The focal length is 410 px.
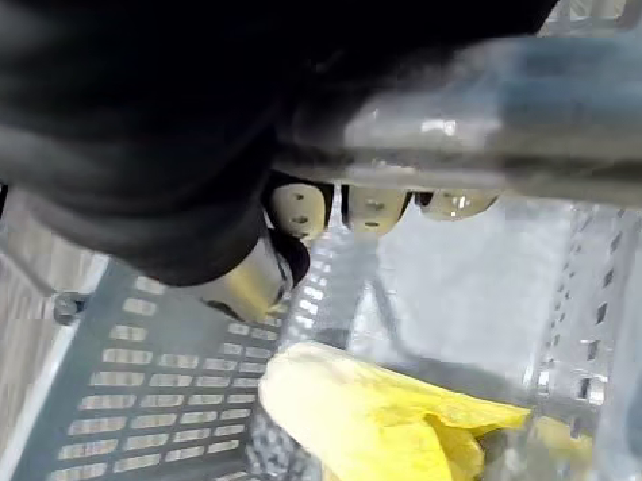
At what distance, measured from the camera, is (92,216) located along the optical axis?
0.06 metres

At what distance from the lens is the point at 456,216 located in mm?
100

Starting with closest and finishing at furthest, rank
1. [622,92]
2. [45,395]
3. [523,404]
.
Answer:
[622,92]
[45,395]
[523,404]

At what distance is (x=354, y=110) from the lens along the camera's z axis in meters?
0.06

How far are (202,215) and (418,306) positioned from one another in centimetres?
32.8

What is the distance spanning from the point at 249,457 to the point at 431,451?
19.5cm

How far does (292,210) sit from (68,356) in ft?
0.67

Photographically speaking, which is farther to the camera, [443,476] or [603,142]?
[443,476]

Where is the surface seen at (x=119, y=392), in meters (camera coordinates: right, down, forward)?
(-0.134, 0.102, 0.265)

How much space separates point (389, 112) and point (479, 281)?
0.32m

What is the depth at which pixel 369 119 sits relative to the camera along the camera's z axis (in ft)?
0.21

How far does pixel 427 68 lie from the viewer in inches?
2.36

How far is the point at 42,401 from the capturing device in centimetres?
22.2

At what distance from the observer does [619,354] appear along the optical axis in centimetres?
13.3

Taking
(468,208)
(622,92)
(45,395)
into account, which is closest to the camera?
(622,92)

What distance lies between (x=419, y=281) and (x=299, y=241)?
281 mm

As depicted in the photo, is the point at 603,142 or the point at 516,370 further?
the point at 516,370

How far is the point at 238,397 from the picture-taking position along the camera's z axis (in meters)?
0.37

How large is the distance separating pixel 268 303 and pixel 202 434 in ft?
0.96

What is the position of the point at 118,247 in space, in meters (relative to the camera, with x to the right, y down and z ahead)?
(-0.033, 0.001, 0.065)

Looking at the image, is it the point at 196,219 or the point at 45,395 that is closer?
the point at 196,219

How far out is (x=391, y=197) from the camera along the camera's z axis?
9.5 cm

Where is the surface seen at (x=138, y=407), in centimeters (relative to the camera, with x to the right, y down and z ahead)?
(-12.9, 11.8, 28.2)
